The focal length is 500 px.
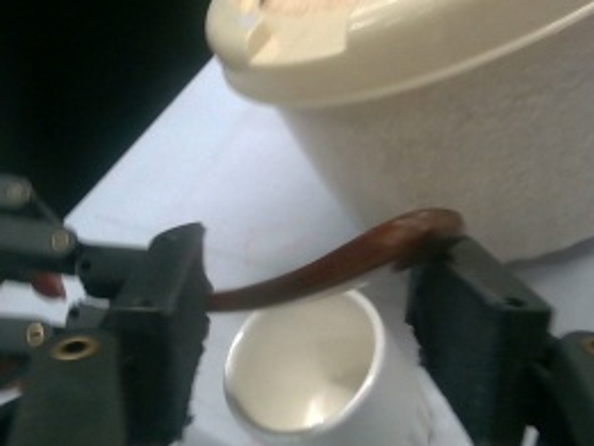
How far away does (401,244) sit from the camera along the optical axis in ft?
0.269

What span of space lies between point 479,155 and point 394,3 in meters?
0.063

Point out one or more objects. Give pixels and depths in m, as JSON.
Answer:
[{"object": "cup", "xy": [324, 399], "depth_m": 0.224}]

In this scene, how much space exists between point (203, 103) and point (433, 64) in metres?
0.432

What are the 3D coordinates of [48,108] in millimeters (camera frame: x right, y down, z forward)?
(-575, -267, 1111)

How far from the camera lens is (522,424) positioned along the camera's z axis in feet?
0.249

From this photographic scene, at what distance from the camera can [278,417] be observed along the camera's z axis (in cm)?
19.2

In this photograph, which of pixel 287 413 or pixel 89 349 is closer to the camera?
pixel 89 349

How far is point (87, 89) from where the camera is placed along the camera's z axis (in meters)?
1.170

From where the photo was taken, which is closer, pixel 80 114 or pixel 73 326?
pixel 73 326

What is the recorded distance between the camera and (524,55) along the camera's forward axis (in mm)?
149

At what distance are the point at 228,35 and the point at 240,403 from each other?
137mm

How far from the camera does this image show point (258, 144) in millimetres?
431

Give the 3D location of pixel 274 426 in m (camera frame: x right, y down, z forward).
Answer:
(-0.009, 0.075, 0.181)

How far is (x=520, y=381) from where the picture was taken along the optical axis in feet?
0.243

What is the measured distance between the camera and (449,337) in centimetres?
8.5

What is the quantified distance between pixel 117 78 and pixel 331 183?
3.747ft

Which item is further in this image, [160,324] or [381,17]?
[381,17]
